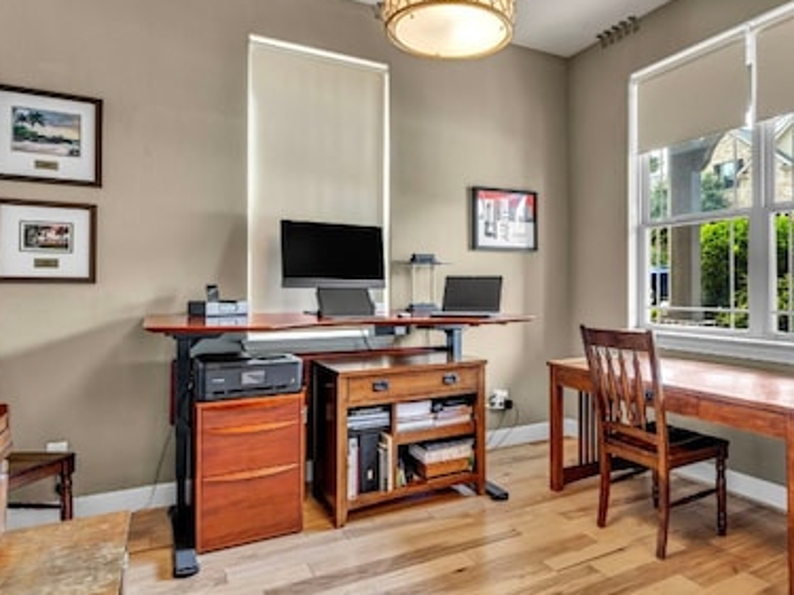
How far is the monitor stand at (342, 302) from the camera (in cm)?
300.2
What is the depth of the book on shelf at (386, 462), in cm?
286.4
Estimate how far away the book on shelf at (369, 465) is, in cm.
284.6
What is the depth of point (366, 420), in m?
2.867
